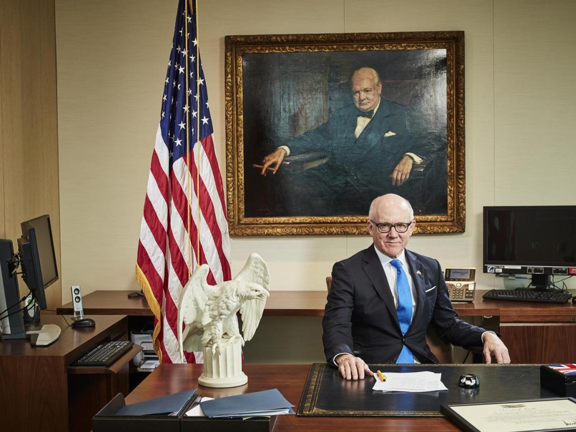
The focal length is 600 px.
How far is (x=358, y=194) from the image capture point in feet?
13.2

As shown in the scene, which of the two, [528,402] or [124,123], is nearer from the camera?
[528,402]

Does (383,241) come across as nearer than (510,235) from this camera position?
Yes

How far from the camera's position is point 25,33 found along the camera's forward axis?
3.70 m

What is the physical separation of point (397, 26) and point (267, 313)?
210cm

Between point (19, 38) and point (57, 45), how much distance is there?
0.53m

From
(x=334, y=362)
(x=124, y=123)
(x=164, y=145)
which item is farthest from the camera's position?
(x=124, y=123)

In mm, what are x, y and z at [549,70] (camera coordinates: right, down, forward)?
(1735, -969, 3959)

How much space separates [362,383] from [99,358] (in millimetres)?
1320

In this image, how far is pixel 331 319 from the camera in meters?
2.58

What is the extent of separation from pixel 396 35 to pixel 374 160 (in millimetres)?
833

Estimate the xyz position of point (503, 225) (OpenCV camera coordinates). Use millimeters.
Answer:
(1379, 62, 3817)

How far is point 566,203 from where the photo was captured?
396 centimetres

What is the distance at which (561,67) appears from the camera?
3954 millimetres

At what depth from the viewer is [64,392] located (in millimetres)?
2582

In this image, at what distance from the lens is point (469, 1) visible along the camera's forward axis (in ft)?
13.1

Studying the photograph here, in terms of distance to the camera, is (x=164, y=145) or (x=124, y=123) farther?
(x=124, y=123)

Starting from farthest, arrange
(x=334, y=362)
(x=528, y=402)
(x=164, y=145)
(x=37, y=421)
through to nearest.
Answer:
1. (x=164, y=145)
2. (x=37, y=421)
3. (x=334, y=362)
4. (x=528, y=402)

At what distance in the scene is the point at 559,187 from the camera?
3.97 metres

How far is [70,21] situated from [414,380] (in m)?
3.44

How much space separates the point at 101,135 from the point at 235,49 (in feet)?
3.57

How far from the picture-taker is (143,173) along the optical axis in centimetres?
414

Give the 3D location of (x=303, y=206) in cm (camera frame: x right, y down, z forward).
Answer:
(11, -6, 406)
